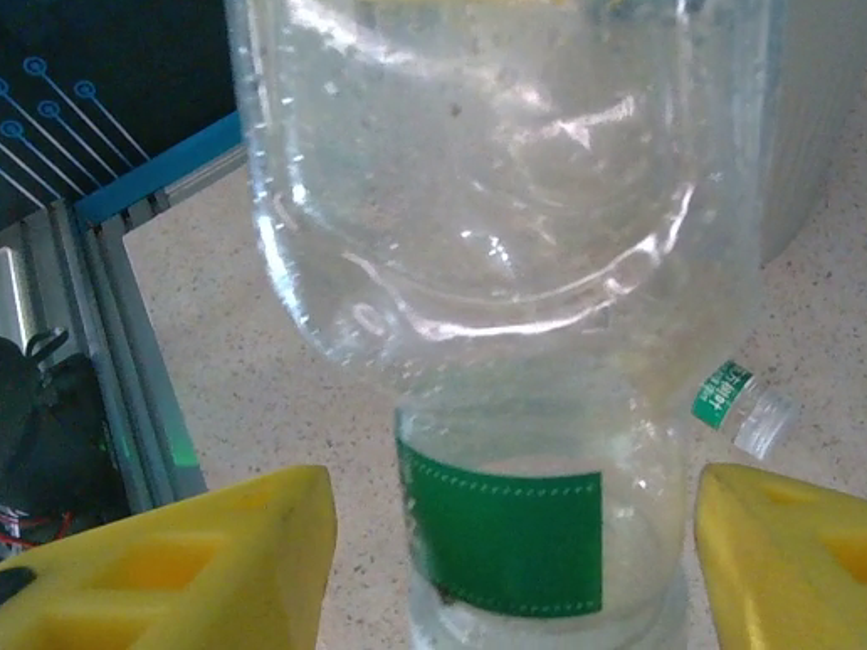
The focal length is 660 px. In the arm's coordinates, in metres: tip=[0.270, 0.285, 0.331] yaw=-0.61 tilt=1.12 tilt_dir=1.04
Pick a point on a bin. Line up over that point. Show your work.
Bin: at (840, 96)
Where the gripper would land: below the image
Error right in the image ≈ 0.151 m
Error up in the image ≈ 0.246 m
Image right, in the arm's axes = (cos(yaw), sin(yaw)) = (cos(-0.61), sin(-0.61)) = (0.820, -0.573)
Image up, in the arm's axes = (-sin(yaw), cos(yaw)) = (0.573, 0.820)
Move = error right · image right + error up · image up = 0.151 · (0.820, -0.573) + 0.246 · (0.573, 0.820) = (0.265, 0.115) m
New position = tip + move = (0.270, 0.285) + (0.265, 0.115) = (0.535, 0.400) m
Length of the move = √(0.265² + 0.115²) = 0.289 m
Lined up before the move (within 0.02 m)? 0.289 ≥ 0.02, so no
